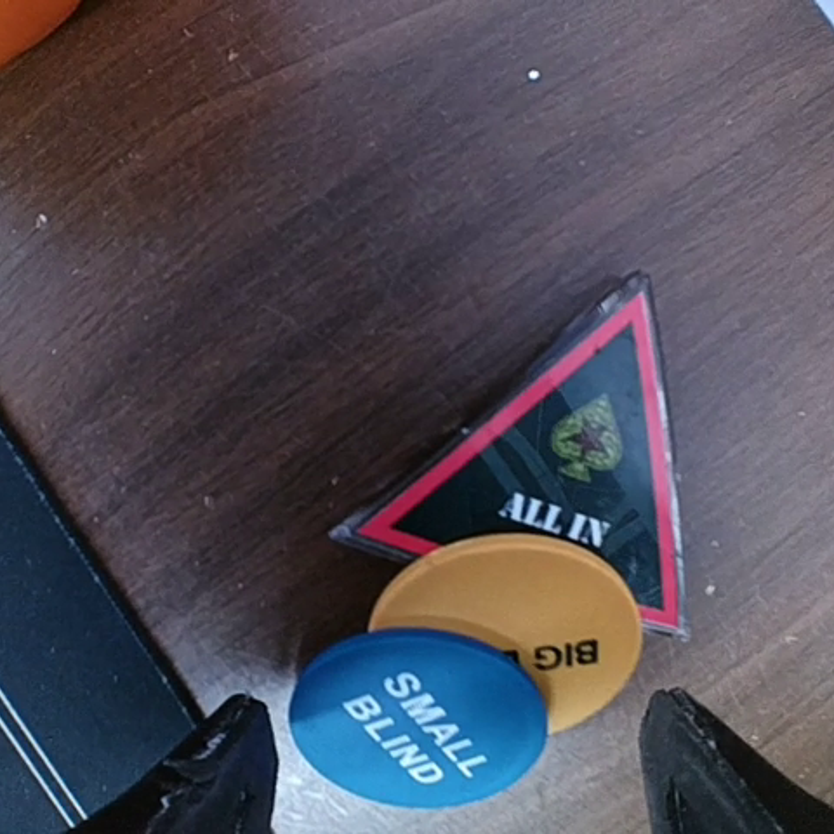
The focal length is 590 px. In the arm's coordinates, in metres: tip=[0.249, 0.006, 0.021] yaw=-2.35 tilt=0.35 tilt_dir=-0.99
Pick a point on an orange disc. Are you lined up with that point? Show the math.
Orange disc: at (536, 598)
Where the gripper would land: (456, 716)
Gap right in the image: about 0.014 m
Gap up in the image: about 0.023 m
Image right, in the arm's axes = (cos(yaw), sin(yaw)) = (cos(-2.35), sin(-2.35)) = (-0.703, -0.711)
Image up, in the arm's axes = (-sin(yaw), cos(yaw)) = (0.711, -0.703)
Move = gap right * image right + gap up * image up = 0.014 * (-0.703, -0.711) + 0.023 * (0.711, -0.703) = (0.007, -0.026) m
Goal = tip + move = (0.249, 0.006) + (0.007, -0.026) = (0.256, -0.020) m
Length of the move = sqrt(0.007^2 + (-0.026)^2) = 0.027 m
Lined up (within 0.02 m)? 0.027 >= 0.02, so no
